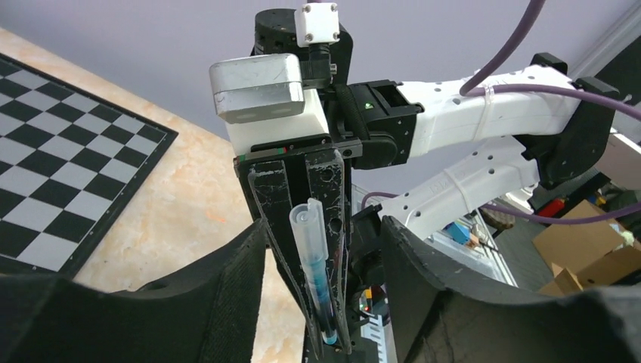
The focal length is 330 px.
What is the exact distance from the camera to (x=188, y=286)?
0.07 meters

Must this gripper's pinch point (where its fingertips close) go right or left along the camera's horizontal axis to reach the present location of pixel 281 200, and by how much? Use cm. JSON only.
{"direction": "left", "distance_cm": 2.6}

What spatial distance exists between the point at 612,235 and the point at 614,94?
3473mm

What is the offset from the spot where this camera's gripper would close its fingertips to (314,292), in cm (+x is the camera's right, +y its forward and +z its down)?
(-0.6, 2.2, 3.9)

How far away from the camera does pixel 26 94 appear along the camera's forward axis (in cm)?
45.5

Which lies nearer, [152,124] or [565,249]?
[152,124]

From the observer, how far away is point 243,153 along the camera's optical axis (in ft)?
0.65

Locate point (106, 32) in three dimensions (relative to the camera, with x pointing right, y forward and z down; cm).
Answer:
(-41.9, 61.7, -28.4)

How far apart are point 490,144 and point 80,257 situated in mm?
484

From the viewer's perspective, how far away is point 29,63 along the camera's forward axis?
52.9cm

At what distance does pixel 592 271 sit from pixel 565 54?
10.666 ft

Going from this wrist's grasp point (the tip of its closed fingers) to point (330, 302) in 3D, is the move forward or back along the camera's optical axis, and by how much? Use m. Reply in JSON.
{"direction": "forward", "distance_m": 0.039}

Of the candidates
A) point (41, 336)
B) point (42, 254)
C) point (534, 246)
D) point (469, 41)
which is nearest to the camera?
point (41, 336)

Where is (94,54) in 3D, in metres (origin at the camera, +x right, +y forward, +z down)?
(-0.460, 0.640, -0.251)

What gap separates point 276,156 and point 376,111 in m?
0.12

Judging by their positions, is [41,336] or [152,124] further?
[152,124]

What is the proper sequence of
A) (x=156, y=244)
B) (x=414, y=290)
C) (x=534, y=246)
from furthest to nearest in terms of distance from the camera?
(x=534, y=246) → (x=156, y=244) → (x=414, y=290)

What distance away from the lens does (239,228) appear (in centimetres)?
51.0

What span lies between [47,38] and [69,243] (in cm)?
52.0

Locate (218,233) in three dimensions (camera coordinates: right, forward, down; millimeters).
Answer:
(-160, 482, 77)

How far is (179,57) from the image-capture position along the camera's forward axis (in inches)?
25.08

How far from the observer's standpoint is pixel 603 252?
2.85 metres

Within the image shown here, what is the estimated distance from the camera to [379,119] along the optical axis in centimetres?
27.3

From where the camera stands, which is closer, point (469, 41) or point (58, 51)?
point (469, 41)

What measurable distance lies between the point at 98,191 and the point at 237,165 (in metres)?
0.32

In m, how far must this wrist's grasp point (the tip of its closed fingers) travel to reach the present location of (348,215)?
0.08

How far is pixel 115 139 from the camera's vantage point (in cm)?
48.1
